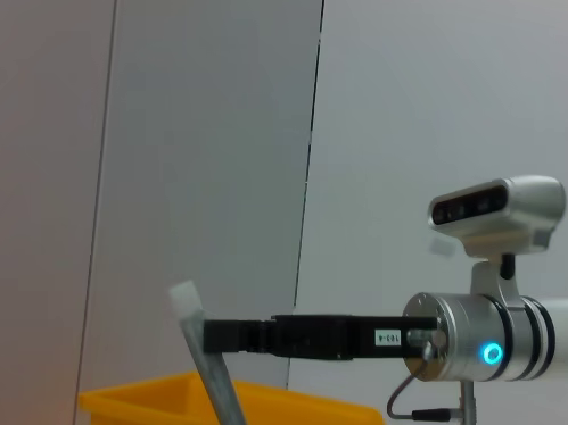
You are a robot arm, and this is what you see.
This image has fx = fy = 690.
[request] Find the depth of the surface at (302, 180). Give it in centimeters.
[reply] 97.4
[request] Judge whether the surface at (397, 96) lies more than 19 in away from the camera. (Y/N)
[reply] Y.
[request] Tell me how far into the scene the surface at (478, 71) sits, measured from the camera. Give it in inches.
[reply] 35.5
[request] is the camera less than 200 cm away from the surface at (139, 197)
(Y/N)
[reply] Y.
